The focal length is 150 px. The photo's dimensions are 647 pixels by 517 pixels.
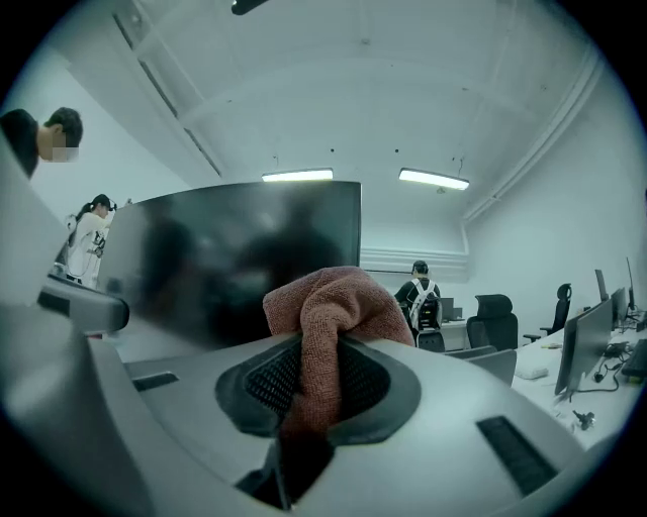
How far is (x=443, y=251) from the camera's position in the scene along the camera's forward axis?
101.12 inches

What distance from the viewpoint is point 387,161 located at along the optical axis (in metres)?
2.30

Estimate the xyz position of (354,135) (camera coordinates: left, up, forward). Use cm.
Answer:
(-48.4, 185.2, 198.7)

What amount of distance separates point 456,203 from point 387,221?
1715 mm

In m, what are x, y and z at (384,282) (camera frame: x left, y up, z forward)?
(-1.365, -0.601, 3.218)

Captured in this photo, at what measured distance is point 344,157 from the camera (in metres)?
2.37

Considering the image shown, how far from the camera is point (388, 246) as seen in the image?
296.5 cm

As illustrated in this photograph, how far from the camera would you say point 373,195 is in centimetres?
304.4

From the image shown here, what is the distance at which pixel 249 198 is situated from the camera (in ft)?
0.54

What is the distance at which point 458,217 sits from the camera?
2.83m

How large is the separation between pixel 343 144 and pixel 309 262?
2734 millimetres

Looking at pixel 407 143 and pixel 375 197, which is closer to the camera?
pixel 407 143

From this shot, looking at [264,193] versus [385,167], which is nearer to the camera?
[264,193]

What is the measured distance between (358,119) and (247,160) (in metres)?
2.16

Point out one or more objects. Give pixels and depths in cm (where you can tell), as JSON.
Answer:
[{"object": "fabric", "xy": [330, 303]}, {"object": "screen", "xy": [233, 251], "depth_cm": 16.0}]

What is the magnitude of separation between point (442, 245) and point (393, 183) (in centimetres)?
165.0

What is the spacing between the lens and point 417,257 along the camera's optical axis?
8.979ft

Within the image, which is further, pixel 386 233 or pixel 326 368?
pixel 386 233
